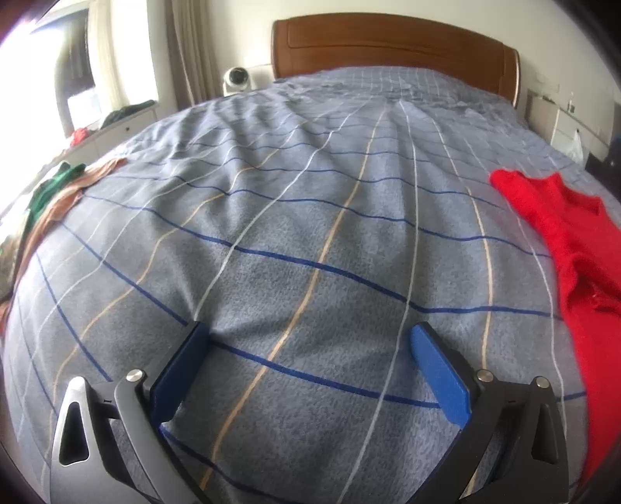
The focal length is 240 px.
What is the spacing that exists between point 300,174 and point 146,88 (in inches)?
86.43

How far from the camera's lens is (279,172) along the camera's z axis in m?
0.188

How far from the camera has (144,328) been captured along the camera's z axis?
0.087 metres

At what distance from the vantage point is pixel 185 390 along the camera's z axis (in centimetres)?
6.8

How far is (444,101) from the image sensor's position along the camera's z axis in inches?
29.01

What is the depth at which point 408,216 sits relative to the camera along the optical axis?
0.136m

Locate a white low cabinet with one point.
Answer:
[113,131]

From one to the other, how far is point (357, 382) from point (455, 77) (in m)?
1.679

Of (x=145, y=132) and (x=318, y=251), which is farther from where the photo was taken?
(x=145, y=132)

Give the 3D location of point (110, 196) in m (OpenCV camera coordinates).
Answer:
(-0.215, -0.065, 0.188)

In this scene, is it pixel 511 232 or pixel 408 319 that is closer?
pixel 408 319

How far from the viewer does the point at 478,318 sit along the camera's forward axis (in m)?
0.082

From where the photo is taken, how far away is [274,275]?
0.355 ft

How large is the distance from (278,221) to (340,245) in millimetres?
40

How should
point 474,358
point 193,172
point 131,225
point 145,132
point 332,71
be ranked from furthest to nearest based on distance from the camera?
point 332,71 → point 145,132 → point 193,172 → point 131,225 → point 474,358

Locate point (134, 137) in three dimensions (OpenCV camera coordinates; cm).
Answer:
(-40.1, -27.3, 39.4)

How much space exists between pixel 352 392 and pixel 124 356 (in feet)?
0.315

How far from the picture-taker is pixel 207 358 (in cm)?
8.0
